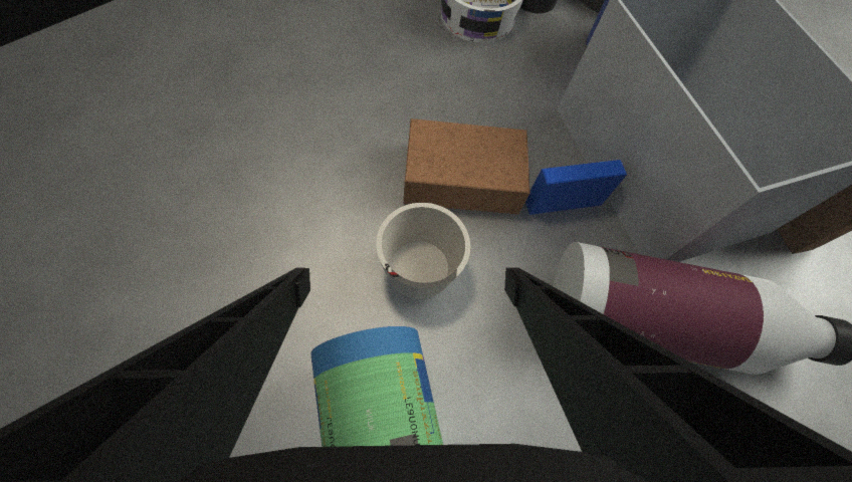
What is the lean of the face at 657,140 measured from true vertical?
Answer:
Approx. 0°
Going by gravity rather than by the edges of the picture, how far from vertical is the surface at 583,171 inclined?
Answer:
Approx. 90°
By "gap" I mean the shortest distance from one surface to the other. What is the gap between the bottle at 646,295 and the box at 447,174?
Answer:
Approx. 4.6 centimeters
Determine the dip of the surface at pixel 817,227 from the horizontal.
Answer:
Approx. 90°
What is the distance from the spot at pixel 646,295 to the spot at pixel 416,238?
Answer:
Approx. 15.4 centimeters
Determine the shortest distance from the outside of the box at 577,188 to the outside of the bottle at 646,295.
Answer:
Approx. 4.2 centimeters
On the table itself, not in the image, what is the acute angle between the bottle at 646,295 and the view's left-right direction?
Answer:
Approx. 10°
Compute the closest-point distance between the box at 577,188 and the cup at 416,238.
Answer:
Approx. 6.7 centimeters
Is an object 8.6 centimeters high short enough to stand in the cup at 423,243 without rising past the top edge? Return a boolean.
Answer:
False
